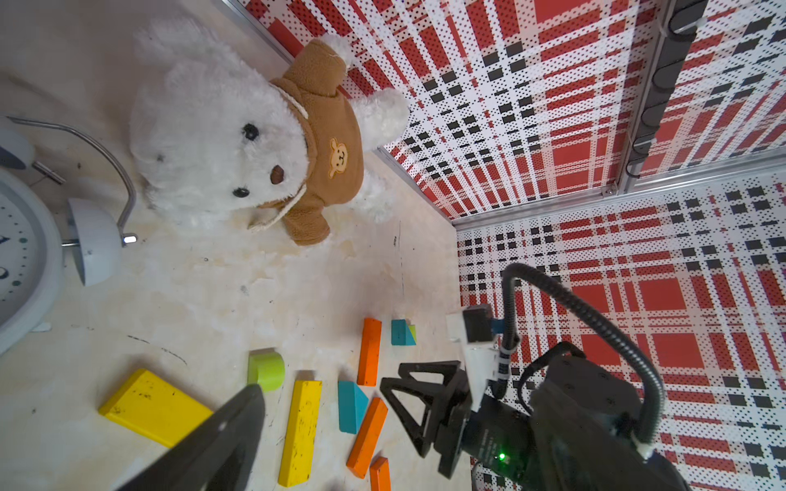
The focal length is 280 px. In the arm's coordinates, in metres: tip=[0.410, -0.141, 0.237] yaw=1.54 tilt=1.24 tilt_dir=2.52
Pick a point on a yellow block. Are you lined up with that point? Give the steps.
Yellow block: at (148, 406)
Spot straight below the gripper: (149, 389)
Gap right in the image ≈ 0.003 m
Gap up in the image ≈ -0.010 m
Image right, in the arm's axes = (cos(yaw), sin(yaw)) = (cos(1.54), sin(1.54)) = (0.031, 1.000)
Image up, in the arm's axes = (-sin(yaw), cos(yaw)) = (-1.000, 0.031)
Move = gap right × image right + gap up × image up = 0.003 × (0.031, 1.000) + (-0.010) × (-1.000, 0.031) = (0.010, 0.003) m
Target = tip + move = (0.410, -0.141) + (0.010, 0.003) = (0.420, -0.138) m
Length of the move = √(0.010² + 0.003²) = 0.010 m
Lined up (within 0.02 m)? 0.010 < 0.02, so yes
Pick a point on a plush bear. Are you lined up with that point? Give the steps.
Plush bear: at (238, 140)
Spot straight below the gripper: (149, 389)
Gap right in the image ≈ -0.022 m, ignoring height (the point only appears right of the landing spot because of the viewpoint)
Gap up in the image ≈ 0.154 m
Image right, in the arm's axes = (cos(yaw), sin(yaw)) = (cos(1.54), sin(1.54)) = (0.031, 1.000)
Image up, in the arm's axes = (-sin(yaw), cos(yaw)) = (-1.000, 0.031)
Move = gap right × image right + gap up × image up = -0.022 × (0.031, 1.000) + 0.154 × (-1.000, 0.031) = (-0.155, -0.017) m
Target = tip + move = (0.410, -0.141) + (-0.155, -0.017) = (0.255, -0.158) m
Length of the move = √((-0.155)² + (-0.017)²) = 0.156 m
Lined up (within 0.02 m)? 0.156 ≥ 0.02, so no
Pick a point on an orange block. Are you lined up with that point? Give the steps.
Orange block: at (372, 326)
Spot straight below the gripper: (149, 389)
Gap right in the image ≈ 0.259 m
Gap up in the image ≈ 0.076 m
Image right, in the arm's axes = (cos(yaw), sin(yaw)) = (cos(1.54), sin(1.54)) = (0.031, 1.000)
Image up, in the arm's axes = (-sin(yaw), cos(yaw)) = (-1.000, 0.031)
Move = gap right × image right + gap up × image up = 0.259 × (0.031, 1.000) + 0.076 × (-1.000, 0.031) = (-0.068, 0.261) m
Target = tip + move = (0.410, -0.141) + (-0.068, 0.261) = (0.342, 0.120) m
Length of the move = √((-0.068)² + 0.261²) = 0.270 m
Lined up (within 0.02 m)? 0.270 ≥ 0.02, so no
